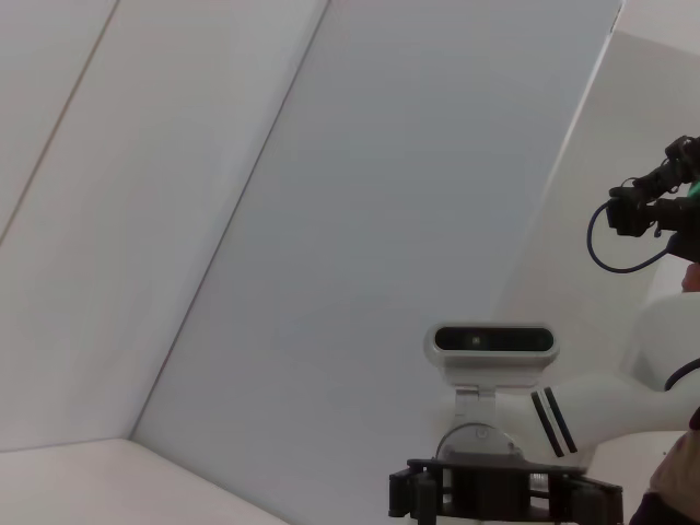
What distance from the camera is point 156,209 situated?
0.756 m

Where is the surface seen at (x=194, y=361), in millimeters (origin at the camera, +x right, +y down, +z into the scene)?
(-200, 129, 898)

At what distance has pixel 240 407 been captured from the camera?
2.868 ft

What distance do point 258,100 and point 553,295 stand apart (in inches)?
48.24

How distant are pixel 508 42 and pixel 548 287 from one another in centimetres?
107.2

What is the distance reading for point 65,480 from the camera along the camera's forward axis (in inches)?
26.03

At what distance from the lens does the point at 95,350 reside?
74.1 cm

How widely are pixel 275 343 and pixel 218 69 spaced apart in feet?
1.159

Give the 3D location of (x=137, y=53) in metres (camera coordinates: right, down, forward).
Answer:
(-0.193, -0.200, 0.632)

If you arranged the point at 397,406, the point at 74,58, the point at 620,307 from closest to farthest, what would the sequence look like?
1. the point at 74,58
2. the point at 397,406
3. the point at 620,307

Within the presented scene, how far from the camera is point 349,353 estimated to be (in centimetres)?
86.4

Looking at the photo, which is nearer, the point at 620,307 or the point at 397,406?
the point at 397,406

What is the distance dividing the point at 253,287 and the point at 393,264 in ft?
0.633

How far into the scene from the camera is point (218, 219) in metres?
0.901

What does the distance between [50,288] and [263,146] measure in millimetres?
396

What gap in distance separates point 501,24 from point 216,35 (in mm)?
401

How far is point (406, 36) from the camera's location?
3.066 feet

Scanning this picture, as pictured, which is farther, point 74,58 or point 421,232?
point 421,232

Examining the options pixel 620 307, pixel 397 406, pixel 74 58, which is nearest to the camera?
pixel 74 58

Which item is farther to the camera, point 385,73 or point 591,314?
point 591,314

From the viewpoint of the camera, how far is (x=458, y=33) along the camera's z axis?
3.023 ft

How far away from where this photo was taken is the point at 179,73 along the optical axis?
70.5 cm

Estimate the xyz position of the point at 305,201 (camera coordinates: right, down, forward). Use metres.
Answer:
(-0.051, -0.088, 0.917)
